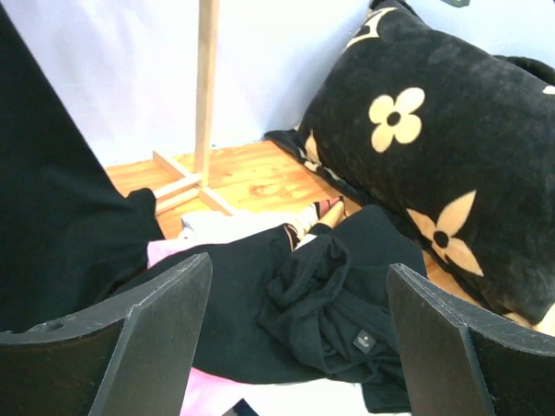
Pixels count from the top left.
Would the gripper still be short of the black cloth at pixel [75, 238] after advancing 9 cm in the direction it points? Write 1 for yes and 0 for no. 1
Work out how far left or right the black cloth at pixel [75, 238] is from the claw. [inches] 11.4 left
